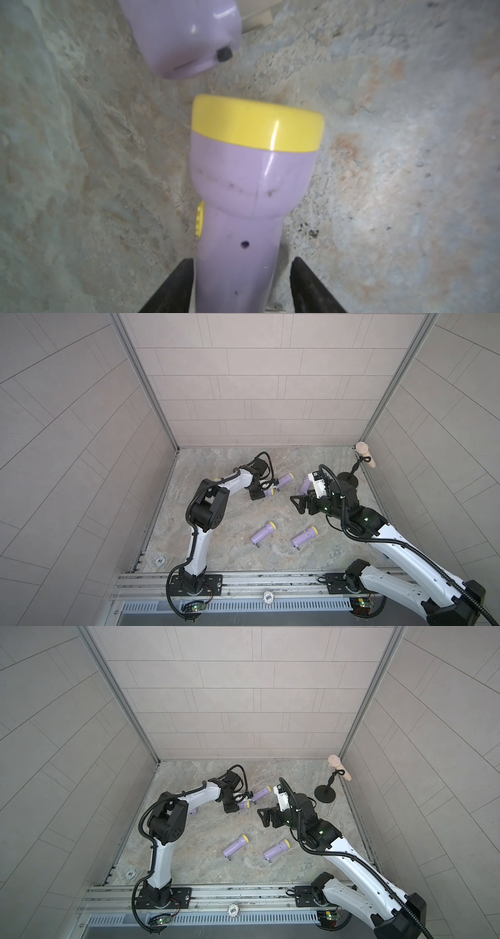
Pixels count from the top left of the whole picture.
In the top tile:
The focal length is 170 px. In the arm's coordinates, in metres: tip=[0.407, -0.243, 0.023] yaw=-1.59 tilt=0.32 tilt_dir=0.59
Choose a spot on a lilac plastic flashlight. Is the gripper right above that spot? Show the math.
Lilac plastic flashlight: at (254, 175)
Going straight down, the gripper lands at: (245, 252)
Offset right in the picture ≈ 0.010 m
Offset up in the picture ≈ 0.055 m
Picture right, in the arm's axes = (cos(yaw), sin(yaw)) = (cos(-1.59), sin(-1.59)) = (-0.019, -1.000)
Picture up, in the arm's axes = (-sin(yaw), cos(yaw)) = (1.000, -0.019)
Move = offset right × picture right + offset up × picture up = 0.010 × (-0.019, -1.000) + 0.055 × (1.000, -0.019) = (0.055, -0.011) m
Target = tip + move = (0.407, -0.243) + (0.055, -0.011) = (0.462, -0.254) m
Length of the move = √(0.055² + (-0.011)²) = 0.056 m
Lined up (within 0.02 m)? 0.056 ≥ 0.02, so no
